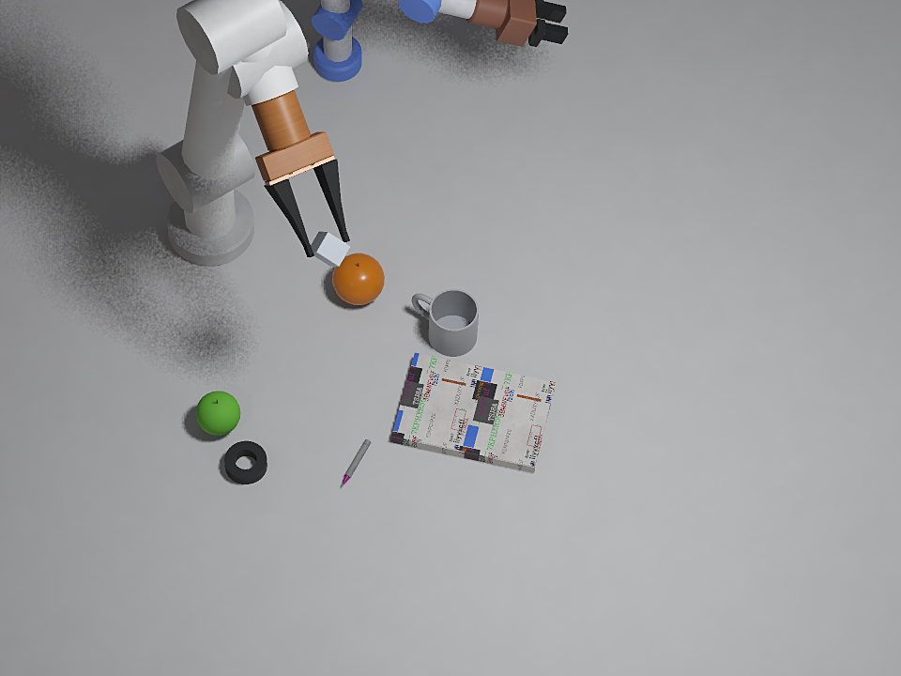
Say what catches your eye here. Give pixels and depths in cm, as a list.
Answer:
- block [329,249]: 395.1 cm
- pen [356,461]: 419.8 cm

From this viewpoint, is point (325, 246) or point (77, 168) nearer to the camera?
point (325, 246)

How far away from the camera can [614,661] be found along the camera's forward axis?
13.305ft

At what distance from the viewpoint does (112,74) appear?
179.28 inches

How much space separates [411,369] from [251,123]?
0.519m

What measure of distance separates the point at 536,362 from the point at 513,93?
49.3 cm

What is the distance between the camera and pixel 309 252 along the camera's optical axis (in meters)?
3.954

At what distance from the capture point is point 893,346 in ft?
14.208

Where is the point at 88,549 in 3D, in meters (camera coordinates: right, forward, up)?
(-0.518, 4.126, -0.303)

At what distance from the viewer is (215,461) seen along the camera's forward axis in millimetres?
4204

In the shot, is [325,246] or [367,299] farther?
[367,299]

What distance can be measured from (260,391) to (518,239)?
47.2 centimetres

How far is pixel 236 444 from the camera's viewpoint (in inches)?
165.24

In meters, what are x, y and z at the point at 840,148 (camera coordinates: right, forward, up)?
(0.611, 4.514, 0.296)

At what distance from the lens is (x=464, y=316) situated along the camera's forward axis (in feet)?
14.210

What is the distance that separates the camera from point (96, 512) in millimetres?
4157

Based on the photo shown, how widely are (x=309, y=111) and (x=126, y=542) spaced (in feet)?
2.613

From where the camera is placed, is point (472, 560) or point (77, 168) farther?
point (77, 168)
